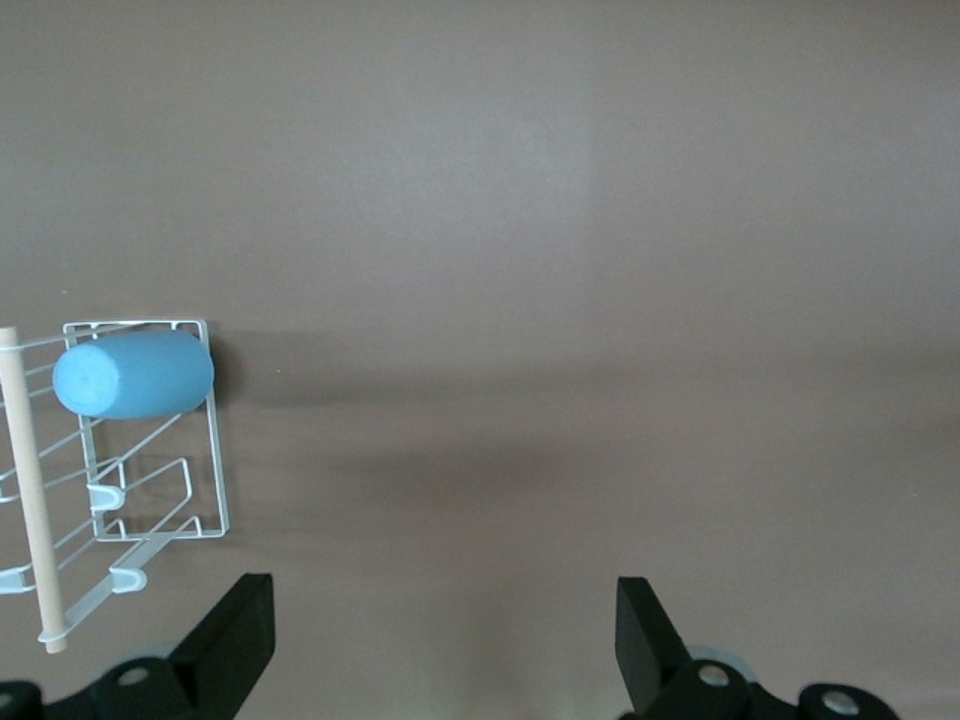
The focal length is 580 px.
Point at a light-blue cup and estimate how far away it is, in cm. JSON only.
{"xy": [155, 374], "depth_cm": 46.4}
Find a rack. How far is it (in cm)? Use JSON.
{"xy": [147, 479], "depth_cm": 59.7}
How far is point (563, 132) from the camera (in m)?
0.547
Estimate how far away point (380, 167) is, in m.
0.547
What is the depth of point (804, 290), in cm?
58.4
